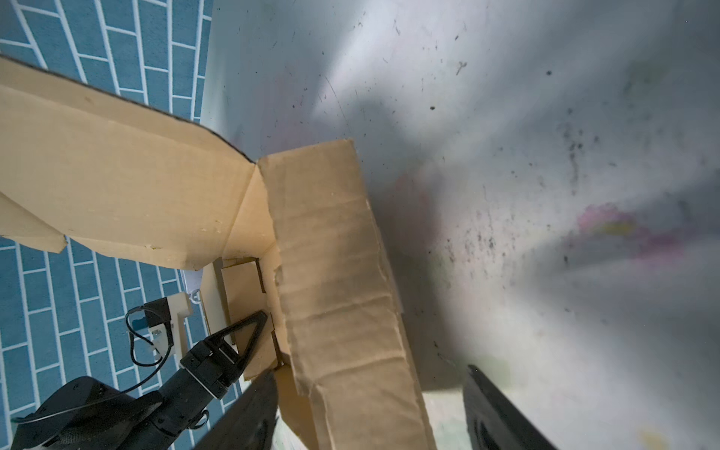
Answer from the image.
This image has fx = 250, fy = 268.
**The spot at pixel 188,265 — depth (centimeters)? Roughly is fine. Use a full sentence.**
The distance between the lens and the spot at pixel 188,265 is 38 centimeters.

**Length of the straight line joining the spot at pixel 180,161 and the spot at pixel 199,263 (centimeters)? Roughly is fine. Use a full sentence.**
In the real scene, the spot at pixel 180,161 and the spot at pixel 199,263 are separated by 30 centimeters, point to point.

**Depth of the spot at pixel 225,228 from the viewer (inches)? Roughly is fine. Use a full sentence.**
From the lens, the spot at pixel 225,228 is about 10 inches away.

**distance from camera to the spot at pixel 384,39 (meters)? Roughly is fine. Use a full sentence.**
The camera is separated from the spot at pixel 384,39 by 0.15 meters.

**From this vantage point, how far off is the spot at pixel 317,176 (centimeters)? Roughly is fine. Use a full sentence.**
In this image, the depth of the spot at pixel 317,176 is roughly 12 centimeters.

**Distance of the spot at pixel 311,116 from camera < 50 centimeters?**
yes

